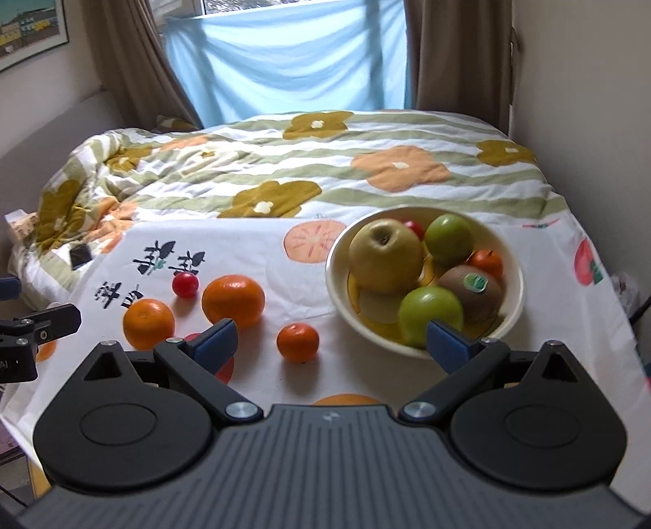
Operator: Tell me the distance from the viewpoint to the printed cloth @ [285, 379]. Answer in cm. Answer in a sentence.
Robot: In this image, the depth of the printed cloth @ [285, 379] is roughly 24.2 centimetres.
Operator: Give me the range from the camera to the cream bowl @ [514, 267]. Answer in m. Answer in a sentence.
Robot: Relative to the camera, the cream bowl @ [514, 267] sits at a depth of 0.267 metres.
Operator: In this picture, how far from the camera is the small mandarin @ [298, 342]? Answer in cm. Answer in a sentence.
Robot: The small mandarin @ [298, 342] appears at a camera distance of 24.2 centimetres.
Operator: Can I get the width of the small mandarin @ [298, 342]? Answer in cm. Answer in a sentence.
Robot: Width-wise, the small mandarin @ [298, 342] comes in at 3.7 centimetres.
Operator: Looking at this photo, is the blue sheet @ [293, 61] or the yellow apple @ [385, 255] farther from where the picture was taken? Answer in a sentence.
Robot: From the camera's viewpoint, the farther of the blue sheet @ [293, 61] and the yellow apple @ [385, 255] is the blue sheet.
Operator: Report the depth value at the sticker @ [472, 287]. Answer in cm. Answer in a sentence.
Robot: From the lens, the sticker @ [472, 287] is about 24.0 centimetres away.
